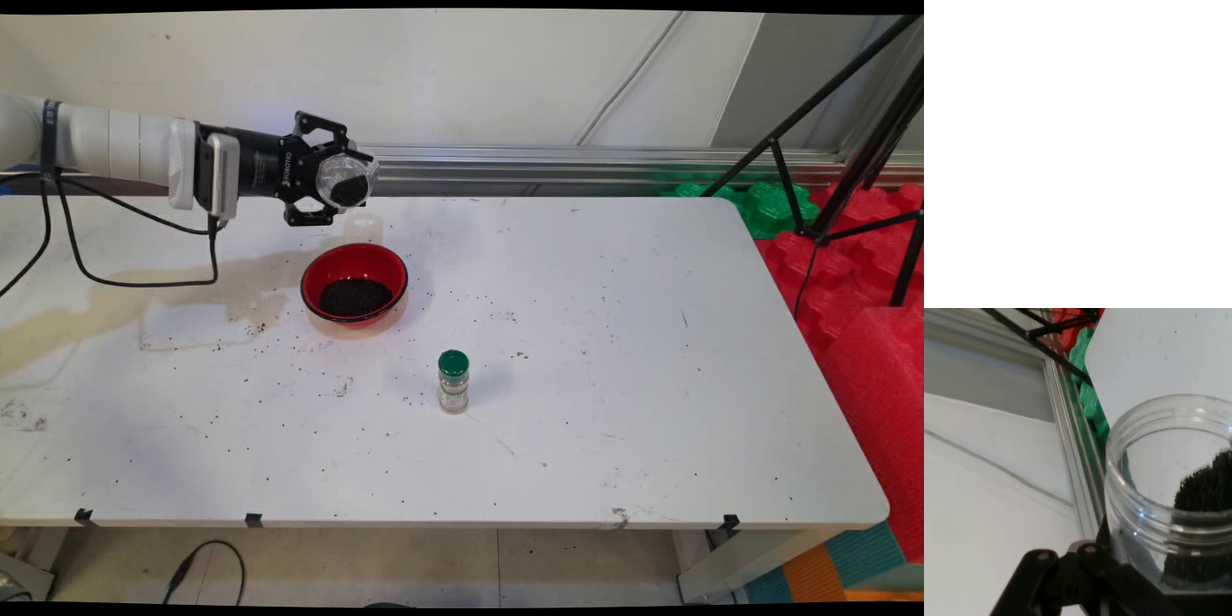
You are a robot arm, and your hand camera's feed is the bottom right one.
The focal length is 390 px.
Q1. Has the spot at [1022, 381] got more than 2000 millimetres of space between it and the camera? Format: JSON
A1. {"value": false}

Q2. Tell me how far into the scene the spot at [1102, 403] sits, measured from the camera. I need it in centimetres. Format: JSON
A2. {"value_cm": 70.6}

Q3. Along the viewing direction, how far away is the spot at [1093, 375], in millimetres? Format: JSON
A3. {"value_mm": 761}

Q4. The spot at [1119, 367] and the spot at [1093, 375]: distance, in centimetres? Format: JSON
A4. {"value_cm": 10.0}

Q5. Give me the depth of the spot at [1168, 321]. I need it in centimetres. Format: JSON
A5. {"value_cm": 55.9}

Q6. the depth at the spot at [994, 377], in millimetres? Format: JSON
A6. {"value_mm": 981}

